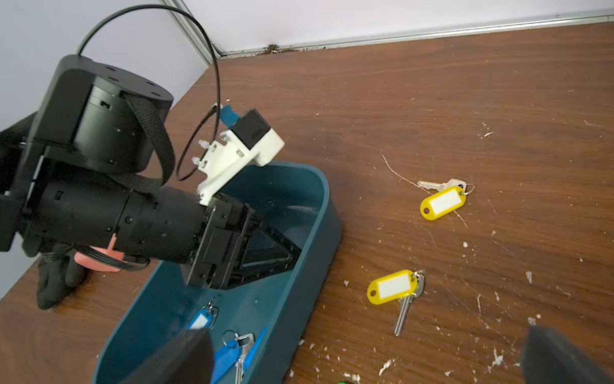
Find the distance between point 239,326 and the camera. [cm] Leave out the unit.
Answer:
38.4
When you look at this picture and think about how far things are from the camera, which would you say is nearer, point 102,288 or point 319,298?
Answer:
point 319,298
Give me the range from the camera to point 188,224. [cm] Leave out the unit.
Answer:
28.7
